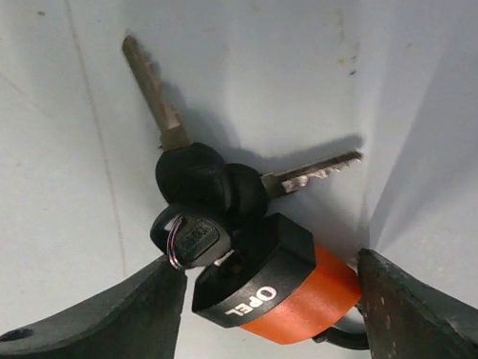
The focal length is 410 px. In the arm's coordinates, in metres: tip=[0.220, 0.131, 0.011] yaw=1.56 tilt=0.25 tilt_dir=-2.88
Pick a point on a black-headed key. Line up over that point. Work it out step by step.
Black-headed key: at (192, 236)
Where the gripper would land: (270, 257)
Error right in the picture ≈ -0.020 m
Error up in the picture ≈ 0.028 m
Picture right, in the arm's axes = (cos(yaw), sin(yaw)) = (cos(1.56), sin(1.56)) = (0.011, 1.000)
Picture up, in the arm's axes = (-sin(yaw), cos(yaw)) = (-1.000, 0.011)
Move = error right × picture right + error up × picture up = -0.020 × (0.011, 1.000) + 0.028 × (-1.000, 0.011) = (-0.028, -0.020) m
New position = tip + move = (0.220, 0.131) + (-0.028, -0.020) = (0.192, 0.111) m
Length of the move = √((-0.028)² + (-0.020)²) = 0.034 m
Lined up before the move (within 0.02 m)? 0.034 ≥ 0.02, so no
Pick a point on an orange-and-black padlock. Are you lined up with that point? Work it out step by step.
Orange-and-black padlock: at (281, 289)
Where the gripper would land: (270, 257)
Error right in the picture ≈ 0.006 m
Error up in the picture ≈ 0.011 m (measured in the arm's xy plane; from this camera angle, the point appears below the landing spot)
Picture right, in the arm's axes = (cos(yaw), sin(yaw)) = (cos(1.56), sin(1.56)) = (0.011, 1.000)
Picture up, in the arm's axes = (-sin(yaw), cos(yaw)) = (-1.000, 0.011)
Move = error right × picture right + error up × picture up = 0.006 × (0.011, 1.000) + 0.011 × (-1.000, 0.011) = (-0.011, 0.006) m
New position = tip + move = (0.220, 0.131) + (-0.011, 0.006) = (0.209, 0.137) m
Length of the move = √((-0.011)² + 0.006²) = 0.013 m
Lined up (within 0.02 m)? 0.013 < 0.02, so yes
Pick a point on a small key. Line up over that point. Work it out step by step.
Small key: at (192, 172)
Where the gripper would land: (270, 257)
Error right in the picture ≈ -0.019 m
Error up in the picture ≈ 0.044 m
Picture right, in the arm's axes = (cos(yaw), sin(yaw)) = (cos(1.56), sin(1.56)) = (0.011, 1.000)
Picture up, in the arm's axes = (-sin(yaw), cos(yaw)) = (-1.000, 0.011)
Move = error right × picture right + error up × picture up = -0.019 × (0.011, 1.000) + 0.044 × (-1.000, 0.011) = (-0.044, -0.019) m
New position = tip + move = (0.220, 0.131) + (-0.044, -0.019) = (0.176, 0.112) m
Length of the move = √((-0.044)² + (-0.019)²) = 0.048 m
Lined up before the move (within 0.02 m)? 0.048 ≥ 0.02, so no
